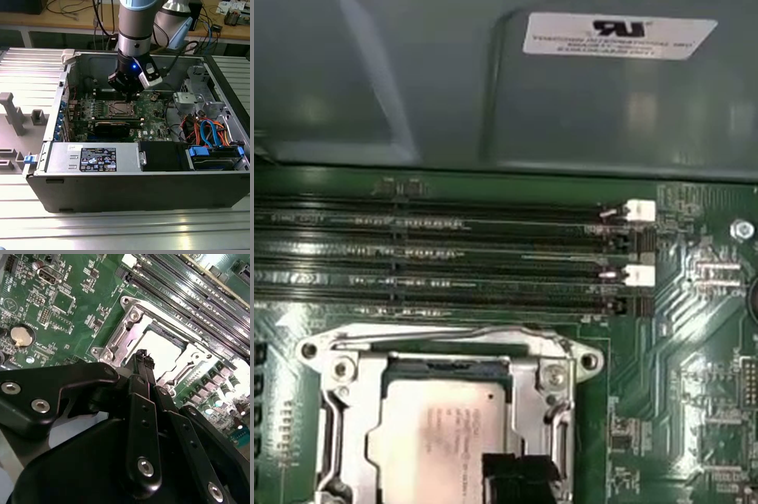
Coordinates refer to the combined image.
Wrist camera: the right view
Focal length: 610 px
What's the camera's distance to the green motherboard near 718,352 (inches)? 8.3 in
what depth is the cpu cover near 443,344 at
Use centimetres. 20.4 cm
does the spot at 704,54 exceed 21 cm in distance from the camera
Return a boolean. False
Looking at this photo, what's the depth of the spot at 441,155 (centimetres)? 19.5 cm
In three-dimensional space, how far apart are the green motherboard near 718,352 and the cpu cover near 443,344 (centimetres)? 9.3 cm
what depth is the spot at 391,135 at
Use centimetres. 17.7 cm
